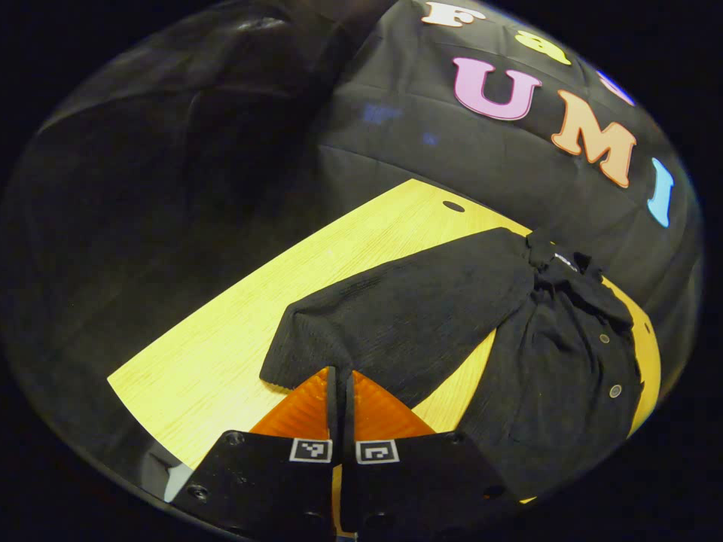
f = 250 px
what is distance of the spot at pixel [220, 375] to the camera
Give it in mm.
102
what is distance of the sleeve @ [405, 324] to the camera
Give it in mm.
164
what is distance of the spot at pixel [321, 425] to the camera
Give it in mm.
74
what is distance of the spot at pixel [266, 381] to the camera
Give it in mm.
107
